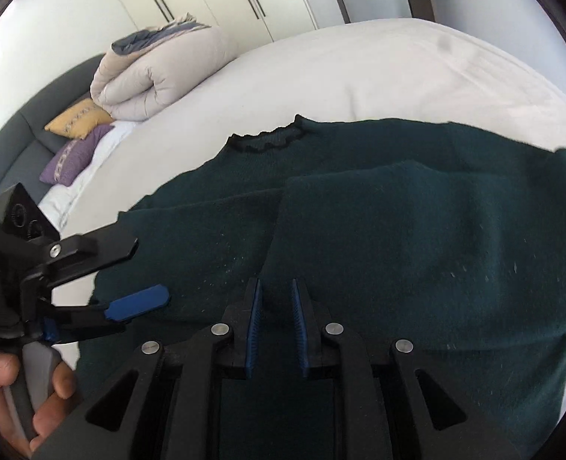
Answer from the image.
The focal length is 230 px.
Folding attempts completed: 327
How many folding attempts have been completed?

A total of 327 folding attempts have been completed.

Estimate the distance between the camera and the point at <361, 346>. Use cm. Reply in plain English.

Around 7.2 cm.

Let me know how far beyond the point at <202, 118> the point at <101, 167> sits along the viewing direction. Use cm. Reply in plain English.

My estimate is 24.5 cm.

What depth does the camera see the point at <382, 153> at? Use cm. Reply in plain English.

The camera is 22.0 cm from the point at <382, 153>.

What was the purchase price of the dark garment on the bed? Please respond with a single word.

Unknown

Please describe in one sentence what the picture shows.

A black gripper is positioned over a dark green garment spread on a bed with a pale cover, with cushions and a rolled duvet in the background.

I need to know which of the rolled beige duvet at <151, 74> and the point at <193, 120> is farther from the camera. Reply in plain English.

The rolled beige duvet at <151, 74> is farther.

